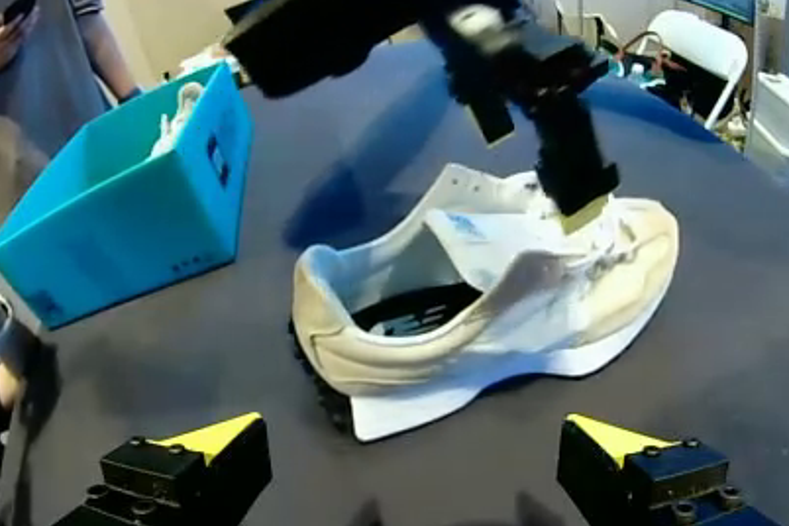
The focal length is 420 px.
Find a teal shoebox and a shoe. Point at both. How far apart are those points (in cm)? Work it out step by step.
Teal shoebox: pixel (116, 224), depth ≈ 32.9 cm
Shoe: pixel (470, 318), depth ≈ 20.3 cm
Gap in the image plane ≈ 32.7 cm
Depth gap = 32.9 - 20.3 = 12.6 cm
Straight-line distance = √(gap in the image plane² + depth gap²) = √(32.7² + 12.6²) = 35.0 cm
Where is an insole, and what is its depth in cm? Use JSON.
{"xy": [417, 313], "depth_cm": 27.0}
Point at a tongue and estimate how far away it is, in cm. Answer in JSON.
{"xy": [483, 236], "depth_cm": 24.2}
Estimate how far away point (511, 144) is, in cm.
48.8
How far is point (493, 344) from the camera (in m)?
0.216
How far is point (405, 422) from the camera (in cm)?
24.7
